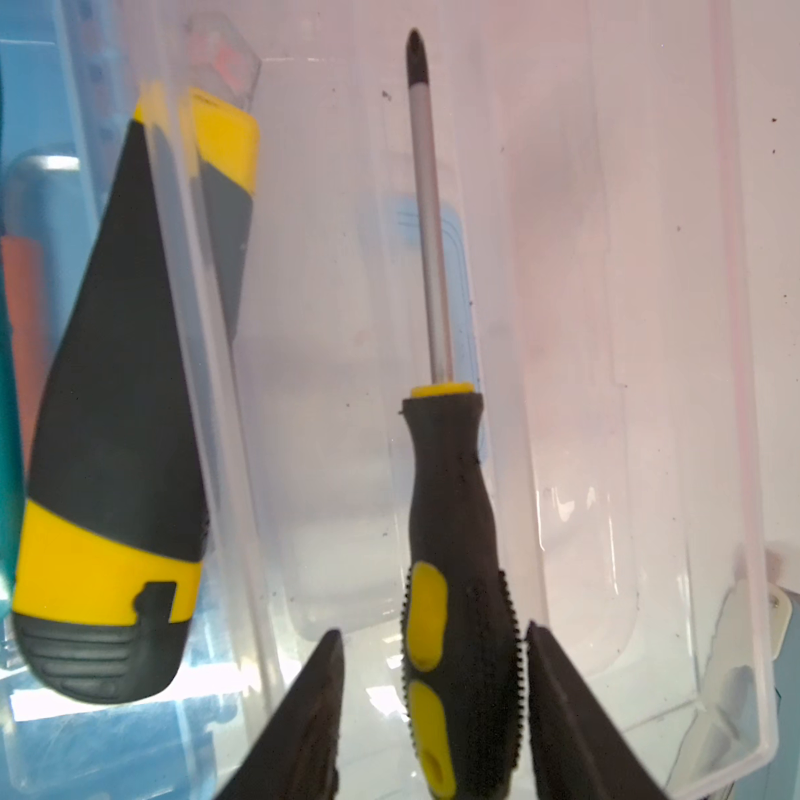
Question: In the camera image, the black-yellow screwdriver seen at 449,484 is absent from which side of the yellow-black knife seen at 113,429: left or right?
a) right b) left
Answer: b

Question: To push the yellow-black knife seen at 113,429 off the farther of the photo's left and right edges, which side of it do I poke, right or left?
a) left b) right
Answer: a

